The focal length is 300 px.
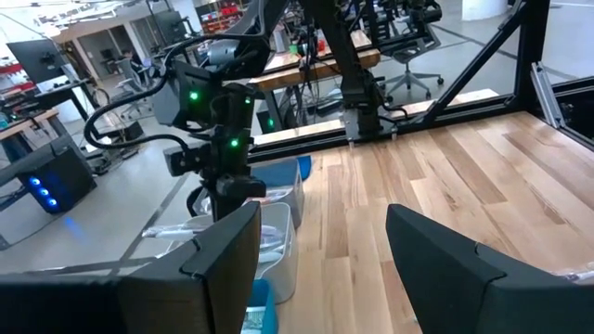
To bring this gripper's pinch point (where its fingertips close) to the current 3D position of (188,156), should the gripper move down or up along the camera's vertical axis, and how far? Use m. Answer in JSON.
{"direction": "up", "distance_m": 0.036}

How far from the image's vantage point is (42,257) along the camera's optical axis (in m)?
2.365

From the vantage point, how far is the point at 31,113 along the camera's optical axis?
3.235 metres

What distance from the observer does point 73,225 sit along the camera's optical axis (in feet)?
8.869

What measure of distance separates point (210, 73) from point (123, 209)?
283.4 cm

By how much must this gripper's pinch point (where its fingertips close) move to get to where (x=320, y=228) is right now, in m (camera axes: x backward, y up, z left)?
(-0.437, -0.088, -0.029)

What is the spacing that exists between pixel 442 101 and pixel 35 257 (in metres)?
3.097

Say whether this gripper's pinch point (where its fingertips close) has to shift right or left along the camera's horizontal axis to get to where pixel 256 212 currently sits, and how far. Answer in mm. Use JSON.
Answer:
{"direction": "left", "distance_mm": 24}

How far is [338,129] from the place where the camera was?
0.854 m

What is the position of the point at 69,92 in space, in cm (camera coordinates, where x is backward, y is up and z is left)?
(-364.6, 95.1, 282.0)

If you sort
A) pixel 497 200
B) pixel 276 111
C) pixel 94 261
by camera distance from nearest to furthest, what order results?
pixel 497 200 < pixel 276 111 < pixel 94 261

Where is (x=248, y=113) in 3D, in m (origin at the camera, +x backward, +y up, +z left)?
(-0.411, 0.077, 0.069)

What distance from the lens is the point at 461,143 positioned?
2.174 ft

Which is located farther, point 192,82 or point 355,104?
point 355,104

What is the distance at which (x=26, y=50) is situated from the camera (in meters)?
3.237

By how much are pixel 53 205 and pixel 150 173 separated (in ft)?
3.004

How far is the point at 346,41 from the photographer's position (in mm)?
620

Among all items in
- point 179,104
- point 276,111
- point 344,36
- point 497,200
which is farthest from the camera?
point 276,111

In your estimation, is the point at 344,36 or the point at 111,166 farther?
the point at 111,166

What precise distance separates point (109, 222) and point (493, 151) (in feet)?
9.436

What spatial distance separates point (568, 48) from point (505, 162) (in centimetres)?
359.7

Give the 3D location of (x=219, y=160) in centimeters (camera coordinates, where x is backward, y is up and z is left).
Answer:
(-40.5, 1.2, 10.7)

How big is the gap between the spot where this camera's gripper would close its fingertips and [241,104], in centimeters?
32.4

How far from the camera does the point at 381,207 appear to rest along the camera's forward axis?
0.552m

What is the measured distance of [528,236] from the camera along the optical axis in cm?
41.8

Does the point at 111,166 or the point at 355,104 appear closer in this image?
the point at 355,104

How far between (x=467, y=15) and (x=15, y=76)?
20.417 feet
